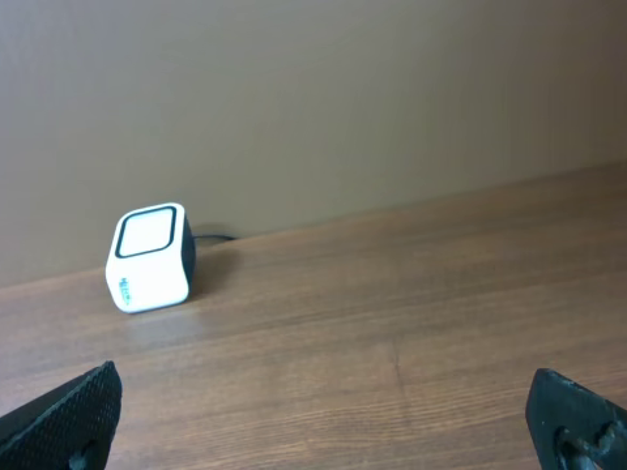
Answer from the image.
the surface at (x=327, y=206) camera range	0.629 m
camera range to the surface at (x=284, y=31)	0.526 m
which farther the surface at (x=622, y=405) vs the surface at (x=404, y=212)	the surface at (x=404, y=212)
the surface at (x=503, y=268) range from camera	0.444 m
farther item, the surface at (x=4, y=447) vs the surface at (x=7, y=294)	the surface at (x=7, y=294)
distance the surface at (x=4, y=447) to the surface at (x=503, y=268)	0.454 m
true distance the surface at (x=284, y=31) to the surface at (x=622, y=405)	0.507 m
